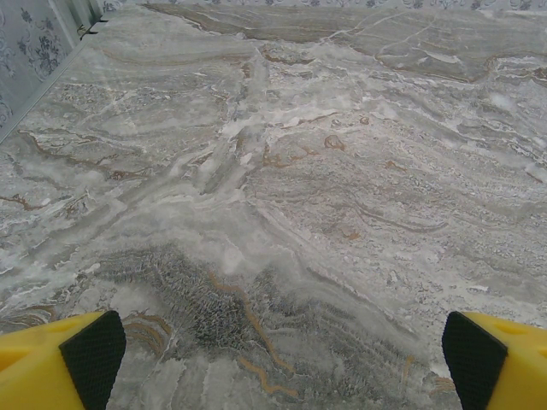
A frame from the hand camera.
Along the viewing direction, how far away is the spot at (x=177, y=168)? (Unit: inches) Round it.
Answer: It's roughly 9 in from the lens.
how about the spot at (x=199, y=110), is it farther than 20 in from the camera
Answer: no
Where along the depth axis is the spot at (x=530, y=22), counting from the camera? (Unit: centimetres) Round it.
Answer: About 34 cm.
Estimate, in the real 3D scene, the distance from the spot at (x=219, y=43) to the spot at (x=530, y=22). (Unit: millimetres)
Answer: The distance is about 314 mm.
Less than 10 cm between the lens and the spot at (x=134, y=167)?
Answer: no
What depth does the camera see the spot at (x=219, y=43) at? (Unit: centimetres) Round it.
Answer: It's 32 cm away.
